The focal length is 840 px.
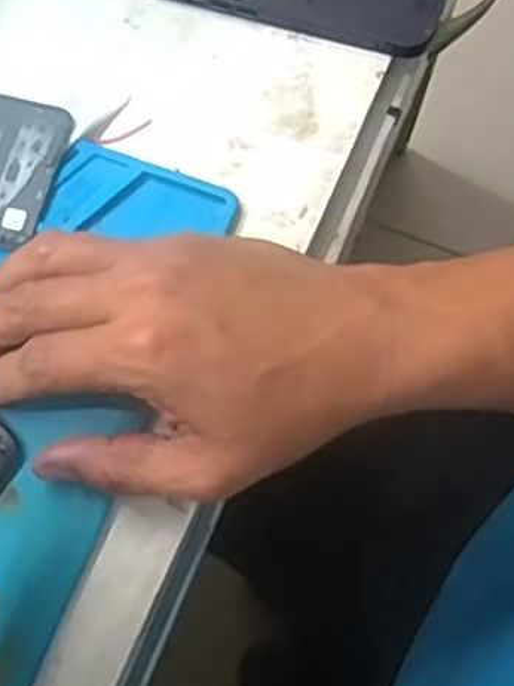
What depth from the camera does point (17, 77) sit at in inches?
15.57

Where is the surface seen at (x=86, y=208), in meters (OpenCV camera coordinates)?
(-0.077, -0.061, 0.372)

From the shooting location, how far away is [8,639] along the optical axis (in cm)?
33.2

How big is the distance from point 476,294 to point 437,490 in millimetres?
220

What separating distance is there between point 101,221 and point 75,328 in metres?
0.081

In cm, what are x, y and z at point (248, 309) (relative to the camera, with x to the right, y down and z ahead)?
(-0.3, -1.3, 30.8)

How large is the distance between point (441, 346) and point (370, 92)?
13.8 cm

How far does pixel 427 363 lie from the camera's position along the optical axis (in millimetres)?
322

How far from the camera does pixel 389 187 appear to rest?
1.158 meters

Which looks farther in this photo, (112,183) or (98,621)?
(112,183)

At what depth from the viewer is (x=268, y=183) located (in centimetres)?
37.9

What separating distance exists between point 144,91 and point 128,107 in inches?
0.46

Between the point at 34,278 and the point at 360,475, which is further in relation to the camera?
the point at 360,475

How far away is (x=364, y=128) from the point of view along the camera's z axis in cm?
40.2

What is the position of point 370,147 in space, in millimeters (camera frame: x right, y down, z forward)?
(54, -94, 407)

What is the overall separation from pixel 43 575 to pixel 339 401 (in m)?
0.136

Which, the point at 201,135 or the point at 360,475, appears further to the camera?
the point at 360,475

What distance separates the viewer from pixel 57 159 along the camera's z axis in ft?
1.234

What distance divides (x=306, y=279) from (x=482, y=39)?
110.7 centimetres

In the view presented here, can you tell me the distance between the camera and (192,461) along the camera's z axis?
1.028ft

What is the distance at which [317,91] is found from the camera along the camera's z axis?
0.391m

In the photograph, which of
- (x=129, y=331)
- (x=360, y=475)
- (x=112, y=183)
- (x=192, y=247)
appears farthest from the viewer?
(x=360, y=475)

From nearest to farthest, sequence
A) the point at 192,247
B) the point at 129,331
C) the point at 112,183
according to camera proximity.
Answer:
the point at 129,331 → the point at 192,247 → the point at 112,183
